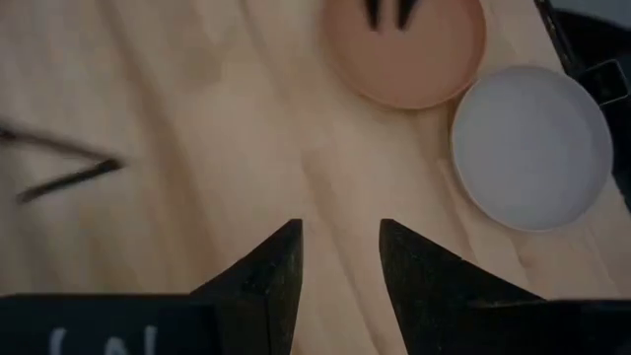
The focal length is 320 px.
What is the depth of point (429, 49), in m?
0.375
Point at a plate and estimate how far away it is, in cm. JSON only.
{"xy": [533, 147], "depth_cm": 37.6}
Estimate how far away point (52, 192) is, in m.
0.310
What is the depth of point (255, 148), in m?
0.339
